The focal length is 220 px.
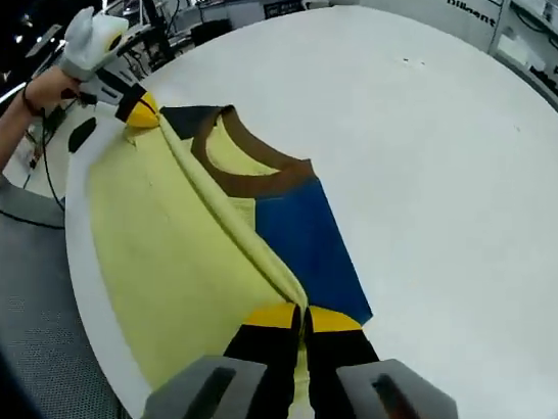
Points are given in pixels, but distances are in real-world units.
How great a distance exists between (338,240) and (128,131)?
0.320 m

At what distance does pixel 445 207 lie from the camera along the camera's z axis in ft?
0.441

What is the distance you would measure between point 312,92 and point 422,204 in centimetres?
17.5

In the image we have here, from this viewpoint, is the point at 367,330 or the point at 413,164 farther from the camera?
the point at 413,164

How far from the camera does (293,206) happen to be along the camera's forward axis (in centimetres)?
14.6

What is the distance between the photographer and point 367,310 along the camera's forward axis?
0.114 m

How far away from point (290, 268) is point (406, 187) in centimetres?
10.9

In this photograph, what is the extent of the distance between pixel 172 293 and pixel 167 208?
0.233ft

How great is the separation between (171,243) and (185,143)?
106mm

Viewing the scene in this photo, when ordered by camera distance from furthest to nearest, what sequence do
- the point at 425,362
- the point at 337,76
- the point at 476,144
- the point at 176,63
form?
1. the point at 176,63
2. the point at 337,76
3. the point at 476,144
4. the point at 425,362

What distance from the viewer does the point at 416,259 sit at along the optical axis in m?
0.122

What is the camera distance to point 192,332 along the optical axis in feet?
0.398

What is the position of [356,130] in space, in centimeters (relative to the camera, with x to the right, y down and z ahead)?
(7.2, -7.5, 18.5)

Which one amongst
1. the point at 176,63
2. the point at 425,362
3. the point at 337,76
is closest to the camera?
the point at 425,362

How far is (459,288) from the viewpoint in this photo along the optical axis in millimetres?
104

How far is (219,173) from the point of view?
0.172 m

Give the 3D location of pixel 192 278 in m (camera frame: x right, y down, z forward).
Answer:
(-0.061, 0.048, 0.137)

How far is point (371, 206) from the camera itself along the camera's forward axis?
147mm

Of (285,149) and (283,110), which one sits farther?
(283,110)

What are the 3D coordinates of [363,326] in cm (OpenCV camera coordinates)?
(5.0, 7.2, 11.0)

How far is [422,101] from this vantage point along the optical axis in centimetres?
19.8

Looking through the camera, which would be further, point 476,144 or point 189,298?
point 476,144

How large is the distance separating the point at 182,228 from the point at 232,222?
4.4 cm
